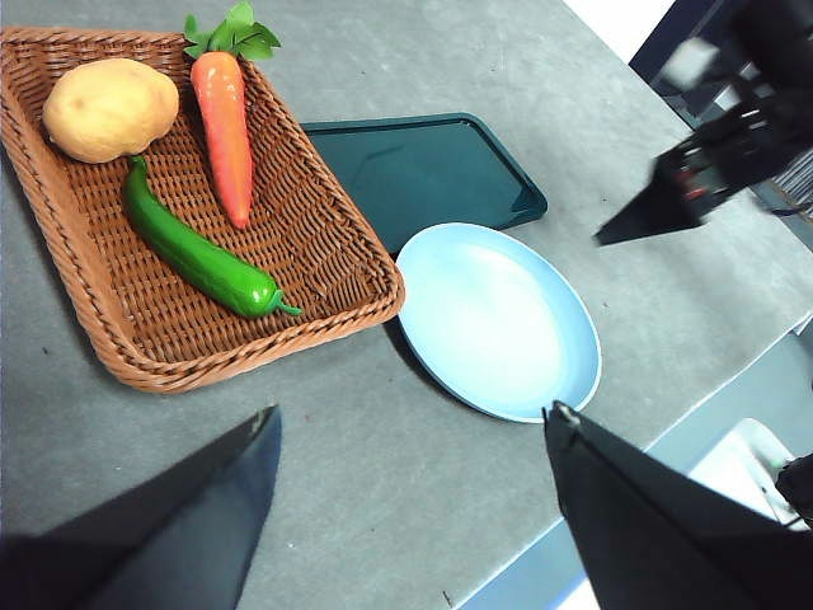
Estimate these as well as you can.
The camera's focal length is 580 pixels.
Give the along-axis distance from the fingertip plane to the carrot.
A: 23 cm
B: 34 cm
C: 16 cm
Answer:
B
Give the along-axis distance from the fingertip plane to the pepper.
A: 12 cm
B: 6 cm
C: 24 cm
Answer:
C
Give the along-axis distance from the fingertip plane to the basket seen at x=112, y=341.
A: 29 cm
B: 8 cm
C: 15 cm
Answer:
C
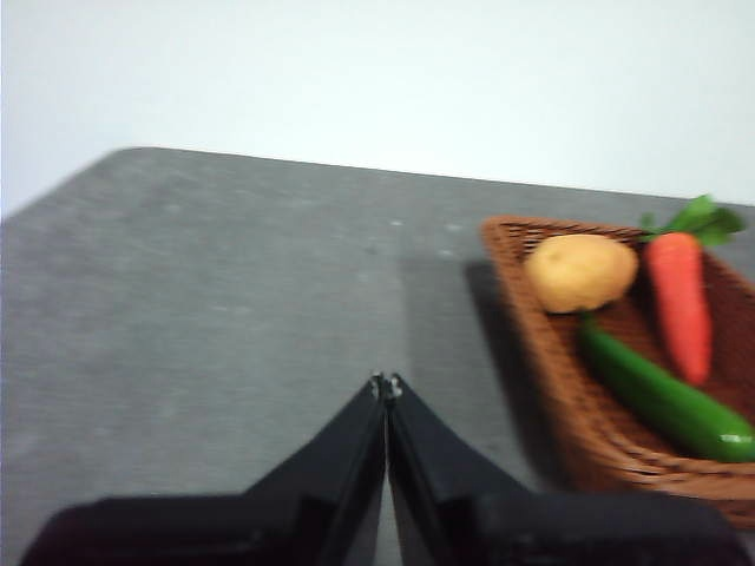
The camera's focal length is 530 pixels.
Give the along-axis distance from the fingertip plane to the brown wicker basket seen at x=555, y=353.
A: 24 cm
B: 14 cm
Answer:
B
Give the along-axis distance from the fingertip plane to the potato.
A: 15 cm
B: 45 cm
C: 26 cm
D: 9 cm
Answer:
C
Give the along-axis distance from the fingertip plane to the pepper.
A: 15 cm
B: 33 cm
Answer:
A
